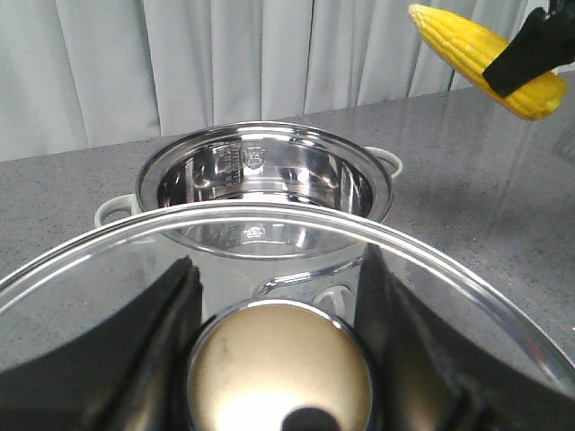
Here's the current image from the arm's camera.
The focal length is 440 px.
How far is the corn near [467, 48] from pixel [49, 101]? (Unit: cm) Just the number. 57.6
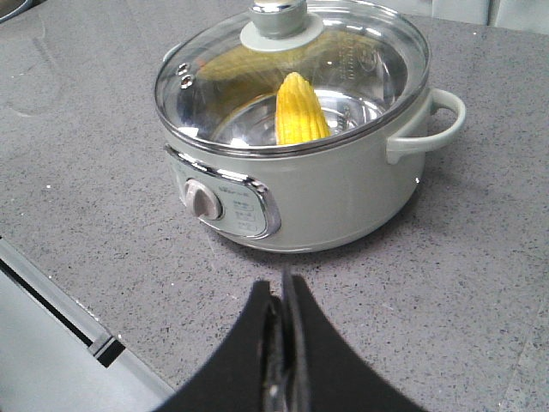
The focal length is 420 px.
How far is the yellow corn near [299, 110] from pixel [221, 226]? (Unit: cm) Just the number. 13.3
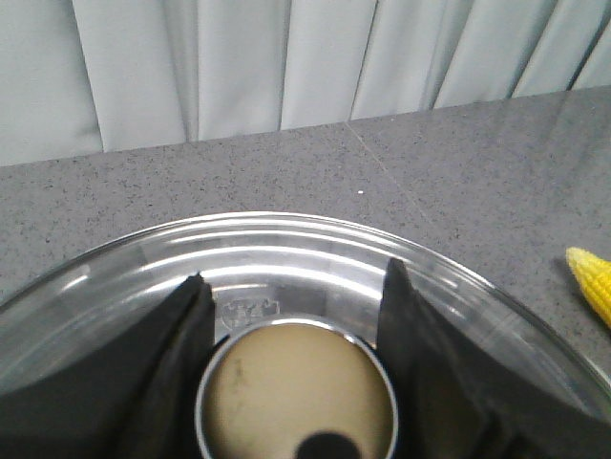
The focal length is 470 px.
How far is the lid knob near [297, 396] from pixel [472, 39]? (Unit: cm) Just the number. 57.0
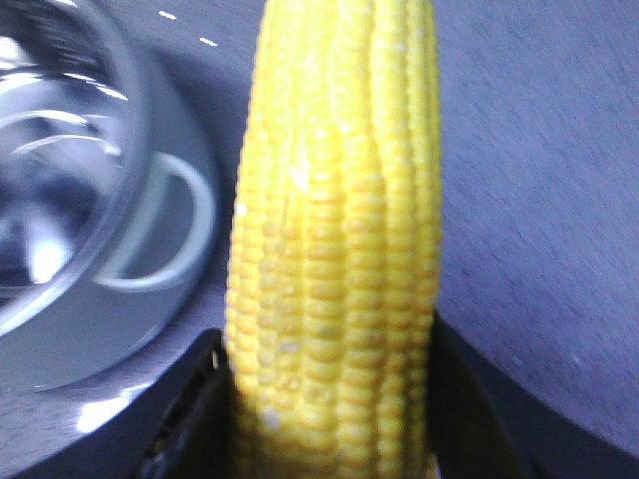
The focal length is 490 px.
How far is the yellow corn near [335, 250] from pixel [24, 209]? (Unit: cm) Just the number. 32.6
